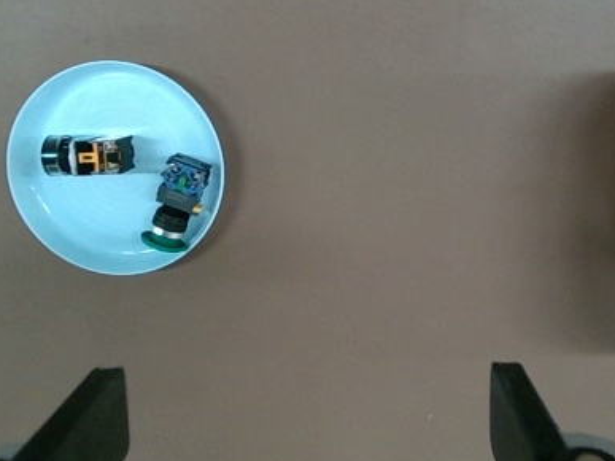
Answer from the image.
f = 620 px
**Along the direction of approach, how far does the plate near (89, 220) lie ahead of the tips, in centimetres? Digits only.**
38.1

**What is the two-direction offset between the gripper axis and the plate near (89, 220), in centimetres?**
left: 22.4, down: 4.0

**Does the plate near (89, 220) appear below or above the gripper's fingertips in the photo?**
above

